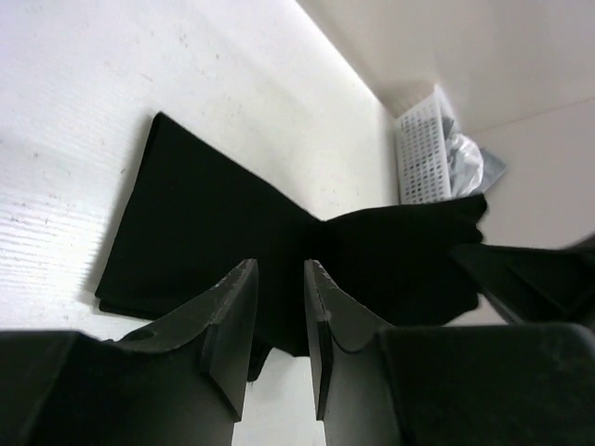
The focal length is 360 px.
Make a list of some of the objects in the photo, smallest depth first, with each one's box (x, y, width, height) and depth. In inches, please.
white plastic basket: [395, 85, 61, 119]; 26.8 in
clear plastic bag: [445, 132, 38, 66]; 30.1 in

